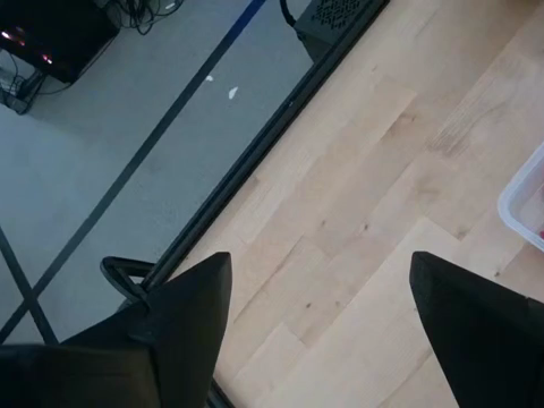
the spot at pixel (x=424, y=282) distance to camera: 10 cm
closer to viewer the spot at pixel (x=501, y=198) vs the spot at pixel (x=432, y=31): The spot at pixel (x=501, y=198)
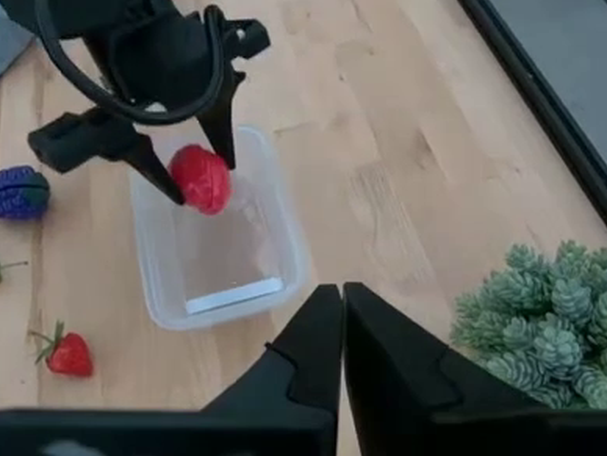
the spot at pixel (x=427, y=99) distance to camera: 52 cm
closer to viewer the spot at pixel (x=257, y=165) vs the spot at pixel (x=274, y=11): The spot at pixel (x=257, y=165)
